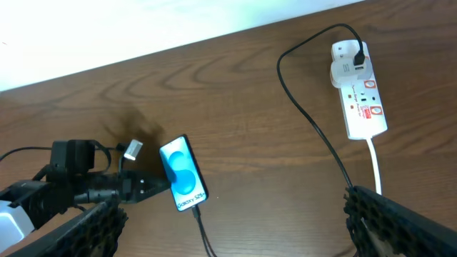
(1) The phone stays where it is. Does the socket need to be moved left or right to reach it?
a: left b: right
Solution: a: left
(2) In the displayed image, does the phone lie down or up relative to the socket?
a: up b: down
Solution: b: down
